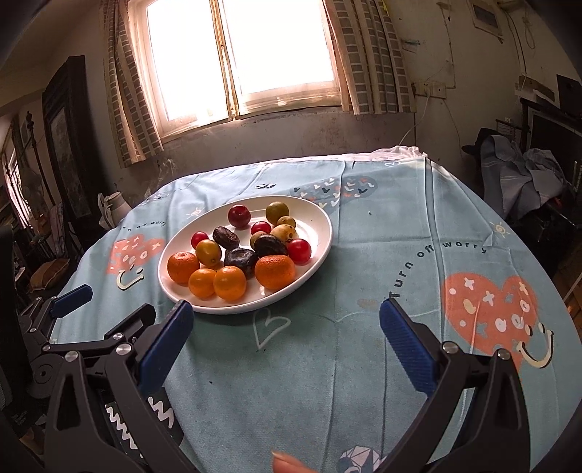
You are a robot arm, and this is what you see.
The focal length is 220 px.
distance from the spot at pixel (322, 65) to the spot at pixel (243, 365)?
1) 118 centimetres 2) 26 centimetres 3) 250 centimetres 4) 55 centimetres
1)
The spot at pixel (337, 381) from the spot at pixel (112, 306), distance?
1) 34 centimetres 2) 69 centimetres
1)
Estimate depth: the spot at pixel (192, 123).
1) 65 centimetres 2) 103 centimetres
2)
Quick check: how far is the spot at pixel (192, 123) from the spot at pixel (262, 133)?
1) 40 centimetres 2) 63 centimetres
1)
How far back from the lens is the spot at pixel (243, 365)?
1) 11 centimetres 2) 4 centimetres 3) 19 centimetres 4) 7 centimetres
3)
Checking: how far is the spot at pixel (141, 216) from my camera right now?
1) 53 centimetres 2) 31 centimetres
1)
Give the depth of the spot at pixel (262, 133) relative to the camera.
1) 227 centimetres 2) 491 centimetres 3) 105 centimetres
3)
